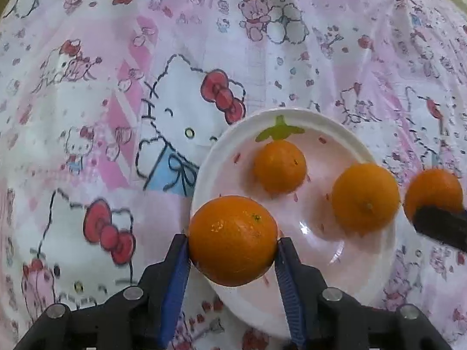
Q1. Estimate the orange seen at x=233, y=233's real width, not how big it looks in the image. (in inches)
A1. around 1.5 inches

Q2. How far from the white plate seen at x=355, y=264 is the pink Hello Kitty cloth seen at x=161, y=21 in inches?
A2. around 12.1 inches

